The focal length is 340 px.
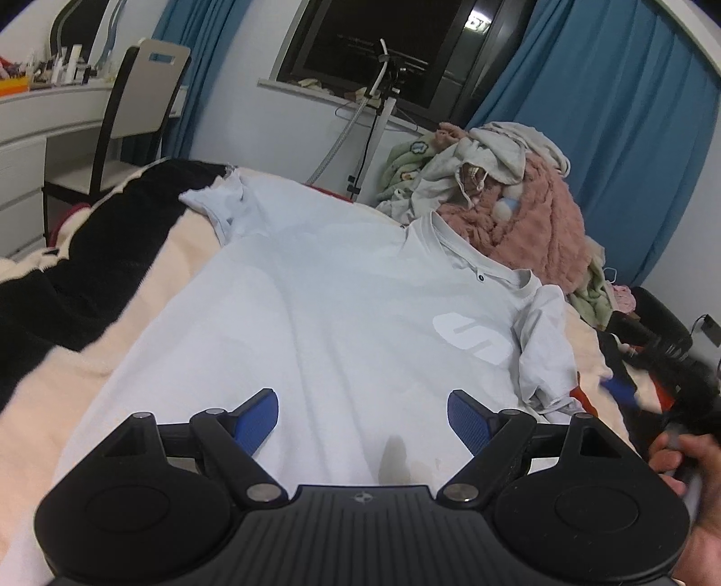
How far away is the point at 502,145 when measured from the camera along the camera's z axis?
101.9 centimetres

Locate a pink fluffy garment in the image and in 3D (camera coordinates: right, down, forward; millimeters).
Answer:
(522, 213), at (531, -326, 980)

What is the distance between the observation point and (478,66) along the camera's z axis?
50.89 inches

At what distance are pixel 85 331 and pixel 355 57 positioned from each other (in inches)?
69.71

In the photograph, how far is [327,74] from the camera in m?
1.399

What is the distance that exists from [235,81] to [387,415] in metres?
1.809

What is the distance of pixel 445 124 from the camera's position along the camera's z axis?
115.6 cm

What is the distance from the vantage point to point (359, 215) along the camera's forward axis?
1.464 feet

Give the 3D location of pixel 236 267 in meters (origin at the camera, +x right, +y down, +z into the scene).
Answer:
(-0.095, -0.034, 0.241)

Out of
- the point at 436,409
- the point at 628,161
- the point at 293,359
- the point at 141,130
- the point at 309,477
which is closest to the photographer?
the point at 309,477

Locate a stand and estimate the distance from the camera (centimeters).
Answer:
[376, 135], 116.8 centimeters

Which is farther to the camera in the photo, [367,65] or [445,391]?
[367,65]

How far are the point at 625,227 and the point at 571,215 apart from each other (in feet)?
2.777

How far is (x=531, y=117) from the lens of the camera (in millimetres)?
1232

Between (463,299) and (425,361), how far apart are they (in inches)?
6.50

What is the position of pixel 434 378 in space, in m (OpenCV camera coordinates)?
(0.062, 0.057, 0.276)

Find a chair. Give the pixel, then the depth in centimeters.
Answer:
(126, 126), 79.4 centimeters

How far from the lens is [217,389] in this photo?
16.8 cm

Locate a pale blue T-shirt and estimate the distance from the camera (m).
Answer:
(315, 310), 0.285 m

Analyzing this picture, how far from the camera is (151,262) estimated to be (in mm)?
239

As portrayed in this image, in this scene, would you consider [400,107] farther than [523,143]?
Yes
